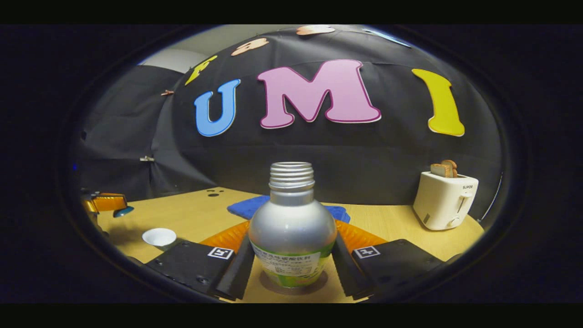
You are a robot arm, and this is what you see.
Question: Is the gap between the camera and the surface at (231, 107) smaller than 7.5 inches? Answer in JSON.
Answer: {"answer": false}

Question: Who is nearer to the camera, the surface at (202, 212) or the surface at (380, 252)? Answer in JSON.
Answer: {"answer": "surface at (380, 252)"}

Question: Find the depth of the surface at (352, 187). [inches] A rough figure will do. Answer in JSON.
Answer: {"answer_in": 17}

Question: Could you estimate how far the surface at (214, 148) is from the camera, in inches? A rough figure will do. Answer in JSON.
Answer: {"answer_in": 23}

Question: How far does the camera sit from the surface at (305, 271), in inches? A rough figure will do. Answer in JSON.
Answer: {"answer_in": 3}

